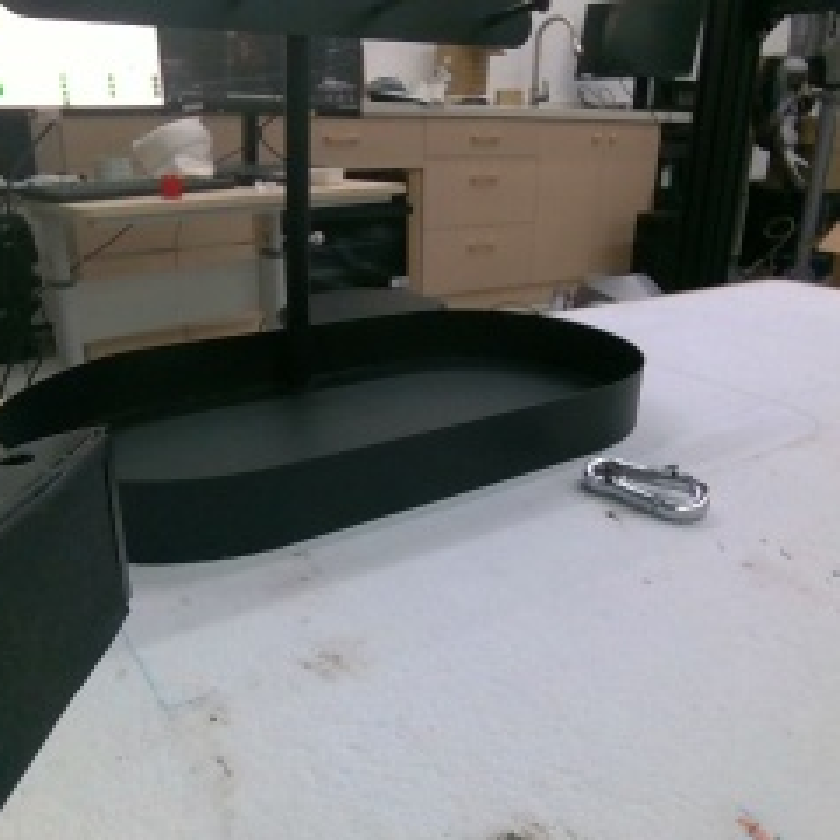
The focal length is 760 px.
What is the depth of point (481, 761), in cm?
17.2
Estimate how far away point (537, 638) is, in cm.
21.3
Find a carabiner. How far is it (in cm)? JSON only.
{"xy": [649, 488], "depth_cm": 29.0}
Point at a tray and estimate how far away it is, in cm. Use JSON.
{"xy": [393, 463], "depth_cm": 27.0}
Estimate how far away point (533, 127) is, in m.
3.043
